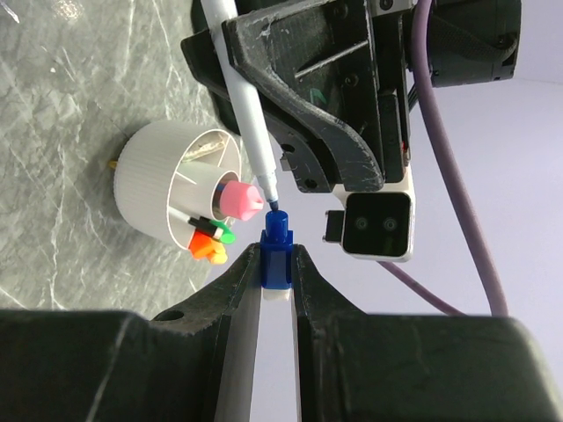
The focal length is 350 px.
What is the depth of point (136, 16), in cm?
36.8
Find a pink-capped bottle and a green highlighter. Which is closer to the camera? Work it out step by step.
Pink-capped bottle: at (239, 198), depth ≈ 38.5 cm
Green highlighter: at (228, 237), depth ≈ 42.9 cm
Comparison: 38.5 < 42.9
Answer: pink-capped bottle
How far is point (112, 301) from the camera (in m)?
0.450
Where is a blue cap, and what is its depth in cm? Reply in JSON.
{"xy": [277, 239], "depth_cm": 13.5}
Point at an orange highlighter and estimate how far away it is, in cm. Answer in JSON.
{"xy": [207, 250], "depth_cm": 40.6}
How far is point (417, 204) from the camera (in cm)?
68.2
